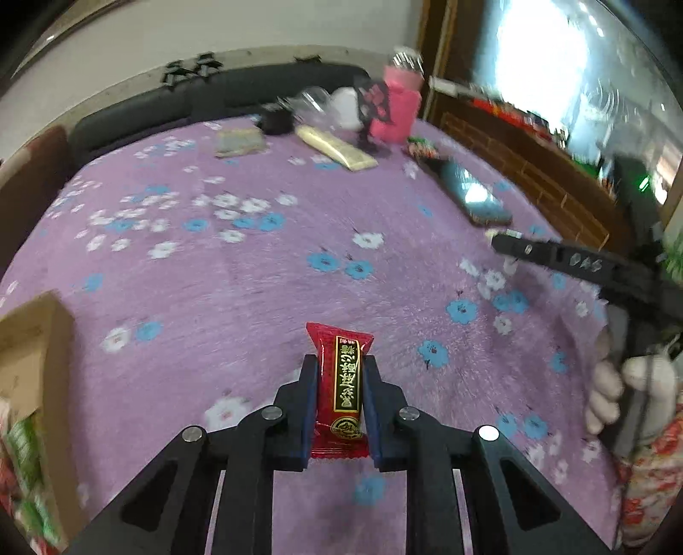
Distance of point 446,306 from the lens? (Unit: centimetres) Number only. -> 19.4
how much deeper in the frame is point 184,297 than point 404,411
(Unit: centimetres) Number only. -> 10.1
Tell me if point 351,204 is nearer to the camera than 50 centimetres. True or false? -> true
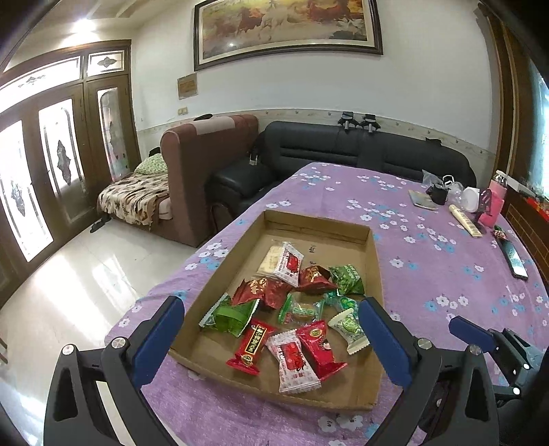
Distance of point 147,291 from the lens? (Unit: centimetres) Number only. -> 124.4
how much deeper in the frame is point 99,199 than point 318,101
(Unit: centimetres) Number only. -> 35.6
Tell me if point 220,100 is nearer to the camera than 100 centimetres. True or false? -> false
